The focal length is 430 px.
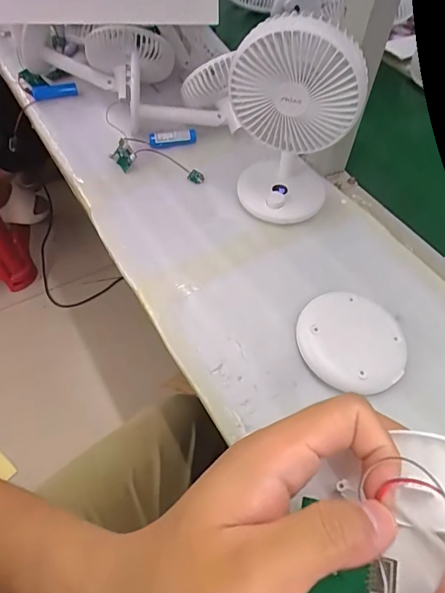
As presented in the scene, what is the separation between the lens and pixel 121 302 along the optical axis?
4.649ft

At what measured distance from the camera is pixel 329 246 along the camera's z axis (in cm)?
47.5

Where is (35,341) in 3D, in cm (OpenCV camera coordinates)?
(-62.0, 14.9, 143.3)

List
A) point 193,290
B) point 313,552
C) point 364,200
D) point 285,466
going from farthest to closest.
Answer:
1. point 364,200
2. point 193,290
3. point 285,466
4. point 313,552

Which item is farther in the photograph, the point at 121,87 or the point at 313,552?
the point at 121,87

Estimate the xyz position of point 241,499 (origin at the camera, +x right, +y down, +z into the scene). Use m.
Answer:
(0.007, 0.072, 0.152)

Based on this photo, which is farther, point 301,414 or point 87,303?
point 87,303

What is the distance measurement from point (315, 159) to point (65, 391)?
1.174m

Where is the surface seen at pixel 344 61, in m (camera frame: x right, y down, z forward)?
(0.102, -0.197, 0.360)

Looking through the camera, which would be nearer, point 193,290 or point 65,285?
point 193,290

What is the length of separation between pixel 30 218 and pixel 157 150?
1.021 meters

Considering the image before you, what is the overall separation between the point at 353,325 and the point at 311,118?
0.207 metres

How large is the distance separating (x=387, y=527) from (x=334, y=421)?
0.039m

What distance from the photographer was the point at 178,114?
0.608 m

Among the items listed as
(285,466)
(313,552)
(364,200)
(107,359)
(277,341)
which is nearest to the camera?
(313,552)

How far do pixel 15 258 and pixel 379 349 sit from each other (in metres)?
1.362

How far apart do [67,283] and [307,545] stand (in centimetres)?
147.1

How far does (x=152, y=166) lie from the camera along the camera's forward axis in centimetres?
59.1

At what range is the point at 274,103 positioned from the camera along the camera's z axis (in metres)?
0.404

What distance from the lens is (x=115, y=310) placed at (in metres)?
1.415

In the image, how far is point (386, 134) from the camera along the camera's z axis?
76.6 centimetres

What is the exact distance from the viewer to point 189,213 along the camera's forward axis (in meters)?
0.570

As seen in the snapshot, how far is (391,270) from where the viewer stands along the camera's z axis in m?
0.453
